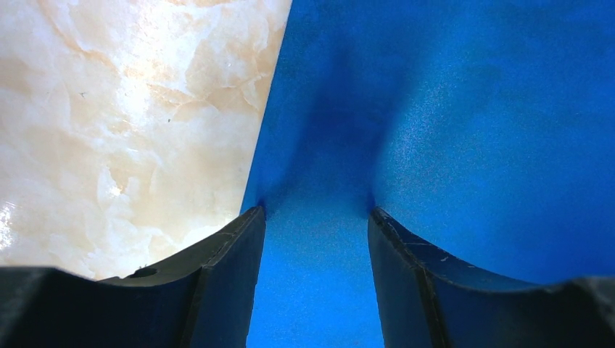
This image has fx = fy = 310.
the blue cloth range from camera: 13 cm
